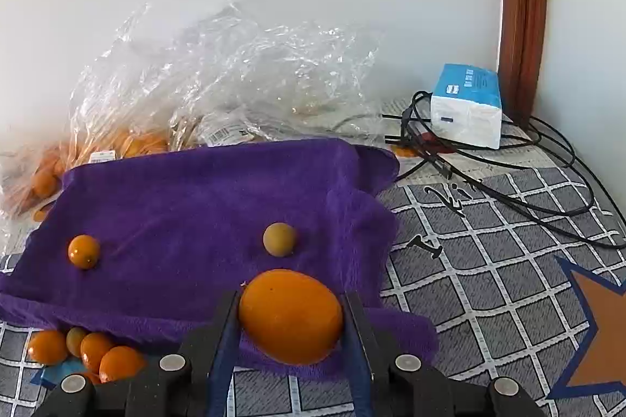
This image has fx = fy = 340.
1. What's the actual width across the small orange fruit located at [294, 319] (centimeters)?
3 cm
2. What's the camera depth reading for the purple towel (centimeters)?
31 cm
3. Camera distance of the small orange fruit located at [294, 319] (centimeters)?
10 cm
